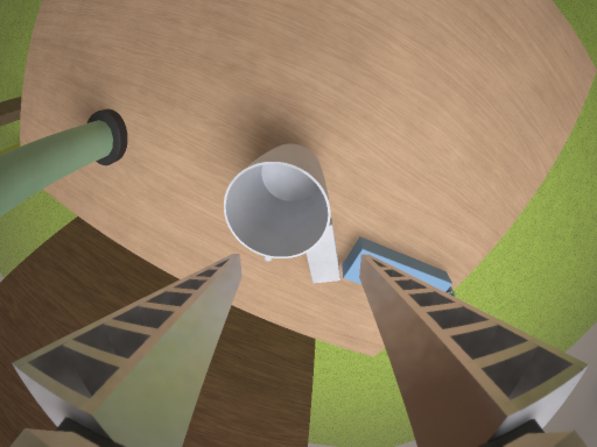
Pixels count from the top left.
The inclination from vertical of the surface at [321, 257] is 90°.
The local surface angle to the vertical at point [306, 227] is 4°.
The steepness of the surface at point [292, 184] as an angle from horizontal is 0°.
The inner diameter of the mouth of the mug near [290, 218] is 3.6 in.
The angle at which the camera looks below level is 60°.
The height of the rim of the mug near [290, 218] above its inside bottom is 4.4 in.
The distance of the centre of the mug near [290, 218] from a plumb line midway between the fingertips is 1.4 in.
